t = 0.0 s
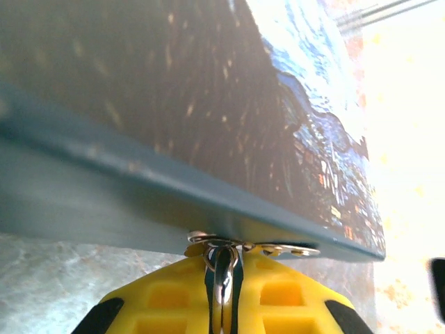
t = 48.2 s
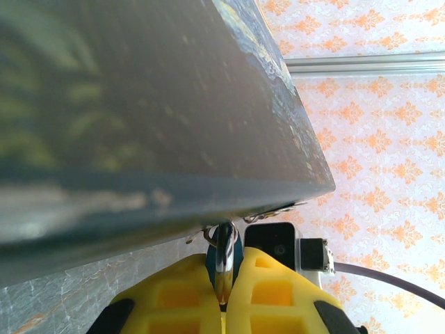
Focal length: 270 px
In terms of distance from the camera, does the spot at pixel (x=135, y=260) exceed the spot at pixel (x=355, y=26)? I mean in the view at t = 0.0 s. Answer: no
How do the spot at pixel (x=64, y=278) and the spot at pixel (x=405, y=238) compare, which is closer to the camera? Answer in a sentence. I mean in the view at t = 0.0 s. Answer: From the camera's viewpoint, the closer of the spot at pixel (x=64, y=278) and the spot at pixel (x=405, y=238) is the spot at pixel (x=64, y=278).
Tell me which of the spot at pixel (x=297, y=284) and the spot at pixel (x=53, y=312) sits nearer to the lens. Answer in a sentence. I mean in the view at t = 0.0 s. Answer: Between the spot at pixel (x=297, y=284) and the spot at pixel (x=53, y=312), the lens is nearest to the spot at pixel (x=297, y=284).
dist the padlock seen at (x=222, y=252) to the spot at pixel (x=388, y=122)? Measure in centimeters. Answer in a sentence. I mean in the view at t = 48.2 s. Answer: The distance of the padlock seen at (x=222, y=252) from the spot at pixel (x=388, y=122) is about 72.8 cm.
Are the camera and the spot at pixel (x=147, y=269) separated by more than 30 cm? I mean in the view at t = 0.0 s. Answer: no
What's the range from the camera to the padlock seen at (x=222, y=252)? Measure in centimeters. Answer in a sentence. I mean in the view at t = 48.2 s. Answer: The distance from the camera to the padlock seen at (x=222, y=252) is 7.6 cm.
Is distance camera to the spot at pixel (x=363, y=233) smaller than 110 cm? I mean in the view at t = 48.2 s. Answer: yes
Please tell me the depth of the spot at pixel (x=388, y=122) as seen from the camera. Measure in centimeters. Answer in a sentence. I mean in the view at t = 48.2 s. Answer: From where the picture was taken, the spot at pixel (x=388, y=122) is about 66.1 cm away.
